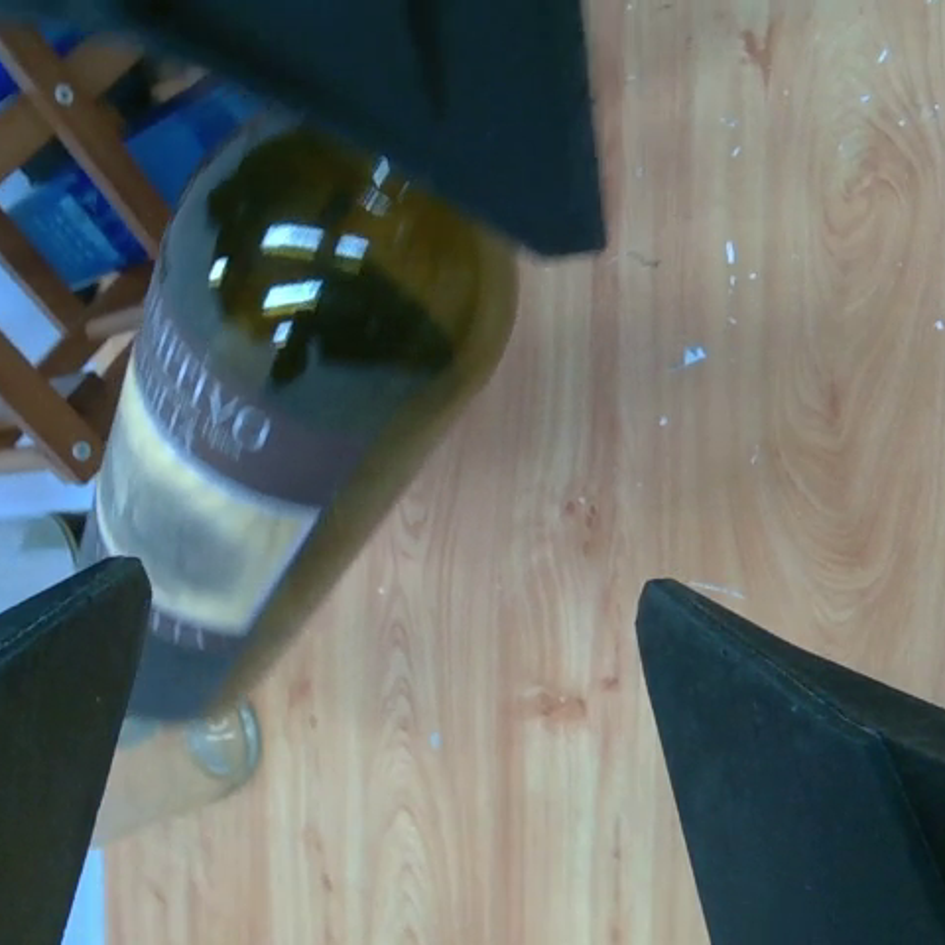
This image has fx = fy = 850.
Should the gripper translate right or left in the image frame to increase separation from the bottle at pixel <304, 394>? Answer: right
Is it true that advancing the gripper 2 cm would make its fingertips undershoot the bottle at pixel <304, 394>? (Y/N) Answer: Y
